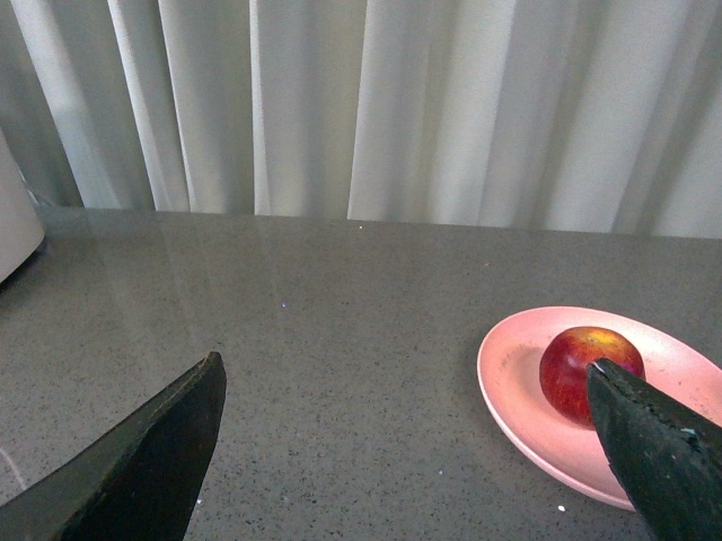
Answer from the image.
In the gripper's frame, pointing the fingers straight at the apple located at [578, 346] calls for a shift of 16.8 cm right and 16.1 cm down.
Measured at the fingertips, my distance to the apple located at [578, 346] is 31.2 cm.
